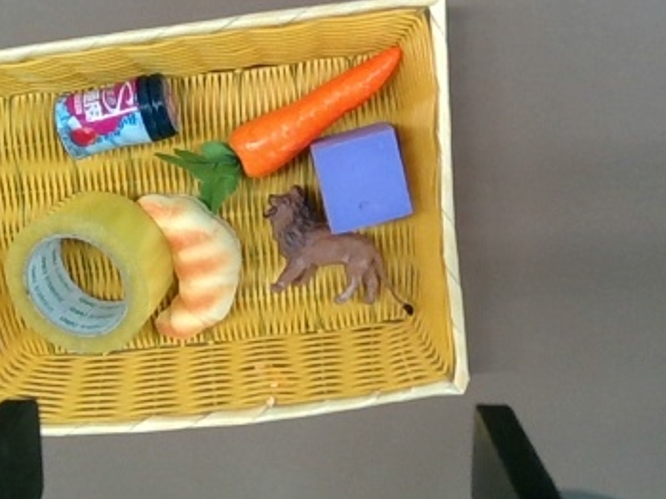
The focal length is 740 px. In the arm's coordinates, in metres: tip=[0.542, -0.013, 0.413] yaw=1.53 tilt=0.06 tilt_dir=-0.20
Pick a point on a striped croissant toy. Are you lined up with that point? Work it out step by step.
Striped croissant toy: at (204, 244)
Spot straight below the gripper: (297, 148)
Error right in the image ≈ -0.070 m
Error up in the image ≈ -0.071 m
Image right, in the arm's axes = (cos(yaw), sin(yaw)) = (cos(1.53), sin(1.53)) = (0.041, 0.999)
Image up, in the arm's axes = (-sin(yaw), cos(yaw)) = (-0.999, 0.041)
Move = error right × image right + error up × image up = -0.070 × (0.041, 0.999) + (-0.071) × (-0.999, 0.041) = (0.068, -0.073) m
New position = tip + move = (0.542, -0.013) + (0.068, -0.073) = (0.610, -0.086) m
Length of the move = √(0.068² + (-0.073)²) = 0.100 m
Lined up (within 0.02 m)? 0.100 ≥ 0.02, so no
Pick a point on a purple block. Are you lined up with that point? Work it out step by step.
Purple block: at (360, 174)
Spot straight below the gripper: (297, 148)
Error right in the image ≈ 0.044 m
Error up in the image ≈ -0.014 m
Image right, in the arm's axes = (cos(yaw), sin(yaw)) = (cos(1.53), sin(1.53)) = (0.041, 0.999)
Image up, in the arm's axes = (-sin(yaw), cos(yaw)) = (-0.999, 0.041)
Move = error right × image right + error up × image up = 0.044 × (0.041, 0.999) + (-0.014) × (-0.999, 0.041) = (0.016, 0.043) m
New position = tip + move = (0.542, -0.013) + (0.016, 0.043) = (0.558, 0.030) m
Length of the move = √(0.016² + 0.043²) = 0.046 m
Lined up (within 0.02 m)? 0.046 ≥ 0.02, so no
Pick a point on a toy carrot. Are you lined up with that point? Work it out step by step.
Toy carrot: at (267, 141)
Spot straight below the gripper: (297, 148)
Error right in the image ≈ -0.021 m
Error up in the image ≈ 0.006 m
Image right, in the arm's axes = (cos(yaw), sin(yaw)) = (cos(1.53), sin(1.53)) = (0.041, 0.999)
Image up, in the arm's axes = (-sin(yaw), cos(yaw)) = (-0.999, 0.041)
Move = error right × image right + error up × image up = -0.021 × (0.041, 0.999) + 0.006 × (-0.999, 0.041) = (-0.007, -0.021) m
New position = tip + move = (0.542, -0.013) + (-0.007, -0.021) = (0.535, -0.034) m
Length of the move = √((-0.007)² + (-0.021)²) = 0.022 m
Lined up (within 0.02 m)? 0.022 ≥ 0.02, so no
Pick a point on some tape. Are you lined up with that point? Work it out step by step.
Tape: at (56, 307)
Spot straight below the gripper: (297, 148)
Error right in the image ≈ -0.184 m
Error up in the image ≈ -0.120 m
Image right, in the arm's axes = (cos(yaw), sin(yaw)) = (cos(1.53), sin(1.53)) = (0.041, 0.999)
Image up, in the arm's axes = (-sin(yaw), cos(yaw)) = (-0.999, 0.041)
Move = error right × image right + error up × image up = -0.184 × (0.041, 0.999) + (-0.120) × (-0.999, 0.041) = (0.112, -0.189) m
New position = tip + move = (0.542, -0.013) + (0.112, -0.189) = (0.654, -0.202) m
Length of the move = √(0.112² + (-0.189)²) = 0.220 m
Lined up (within 0.02 m)? 0.220 ≥ 0.02, so no
